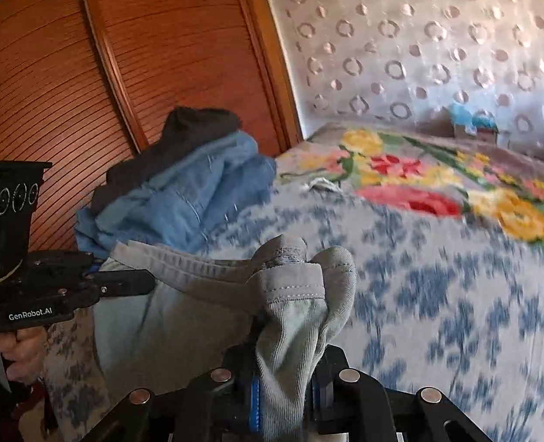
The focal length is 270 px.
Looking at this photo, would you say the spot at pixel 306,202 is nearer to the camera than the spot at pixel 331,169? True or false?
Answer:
True
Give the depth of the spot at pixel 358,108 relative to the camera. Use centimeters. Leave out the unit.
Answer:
193.6
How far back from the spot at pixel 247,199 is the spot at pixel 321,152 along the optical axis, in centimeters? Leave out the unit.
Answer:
76.2
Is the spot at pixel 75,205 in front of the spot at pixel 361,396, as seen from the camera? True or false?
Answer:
False
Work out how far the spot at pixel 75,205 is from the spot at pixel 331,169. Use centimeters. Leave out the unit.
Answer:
91.0
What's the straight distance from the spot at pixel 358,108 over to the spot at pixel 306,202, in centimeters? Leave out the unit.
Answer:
190.4
